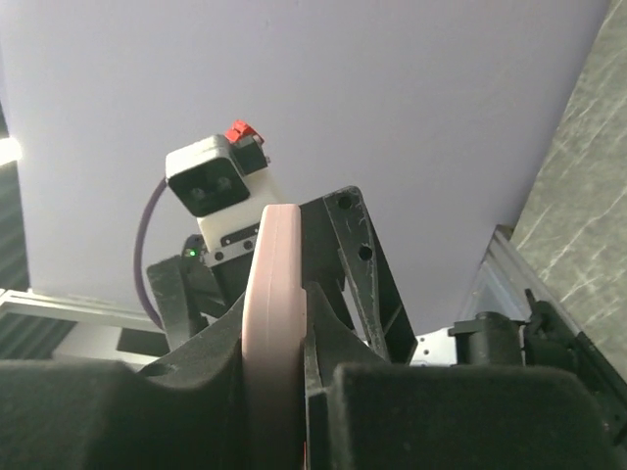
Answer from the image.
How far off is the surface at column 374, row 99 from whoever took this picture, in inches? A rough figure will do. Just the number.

26

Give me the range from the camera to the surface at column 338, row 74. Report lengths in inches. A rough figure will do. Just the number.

26

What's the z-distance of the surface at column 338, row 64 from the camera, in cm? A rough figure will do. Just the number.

64

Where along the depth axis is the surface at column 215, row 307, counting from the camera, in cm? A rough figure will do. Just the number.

26

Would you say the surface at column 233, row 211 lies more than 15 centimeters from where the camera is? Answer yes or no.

yes

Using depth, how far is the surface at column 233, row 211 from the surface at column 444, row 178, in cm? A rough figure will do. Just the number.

54

